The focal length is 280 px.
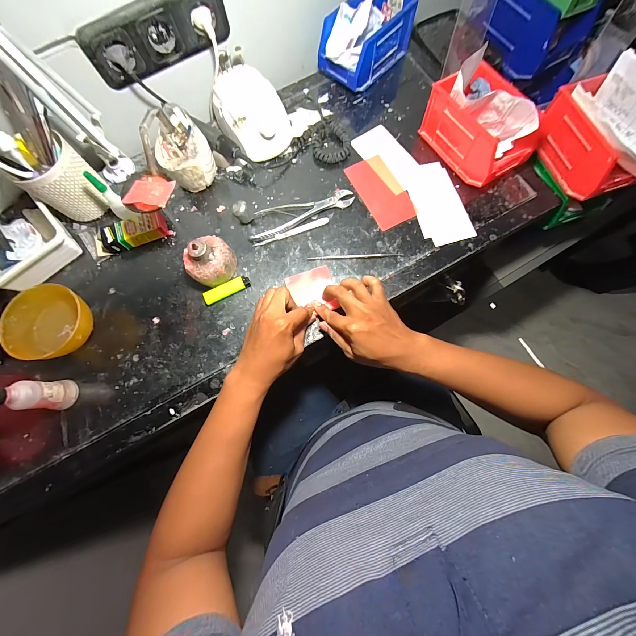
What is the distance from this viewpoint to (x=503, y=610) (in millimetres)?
152

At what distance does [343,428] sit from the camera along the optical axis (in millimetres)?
420

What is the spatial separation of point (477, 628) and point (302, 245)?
45.6 cm

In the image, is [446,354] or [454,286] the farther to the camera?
[454,286]

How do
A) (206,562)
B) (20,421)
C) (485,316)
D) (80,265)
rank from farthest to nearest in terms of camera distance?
(485,316) > (80,265) > (20,421) > (206,562)

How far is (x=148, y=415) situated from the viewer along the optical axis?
1.383 ft

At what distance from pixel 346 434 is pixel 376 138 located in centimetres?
52.4

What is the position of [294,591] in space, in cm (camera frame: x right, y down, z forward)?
(-1.7, 19.7, 20.1)

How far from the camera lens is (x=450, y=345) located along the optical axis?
1.285 ft

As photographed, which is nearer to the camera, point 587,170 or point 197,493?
point 197,493

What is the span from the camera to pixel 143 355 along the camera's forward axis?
17.31 inches

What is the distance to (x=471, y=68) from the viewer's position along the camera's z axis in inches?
16.31

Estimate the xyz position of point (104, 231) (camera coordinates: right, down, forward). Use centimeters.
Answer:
(-35.6, -14.4, 46.7)

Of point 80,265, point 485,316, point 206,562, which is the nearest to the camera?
point 206,562

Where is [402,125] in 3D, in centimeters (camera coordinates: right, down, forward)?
(16.2, -36.9, 53.5)

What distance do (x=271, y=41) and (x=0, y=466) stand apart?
0.838 meters

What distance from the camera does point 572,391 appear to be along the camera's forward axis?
1.158 ft

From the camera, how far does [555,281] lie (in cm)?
116.3

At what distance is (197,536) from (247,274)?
35.3cm

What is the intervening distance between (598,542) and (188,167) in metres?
0.613

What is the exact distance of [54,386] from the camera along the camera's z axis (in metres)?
0.395

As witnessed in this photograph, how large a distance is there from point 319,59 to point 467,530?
2.392 ft

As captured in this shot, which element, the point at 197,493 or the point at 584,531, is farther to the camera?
the point at 197,493
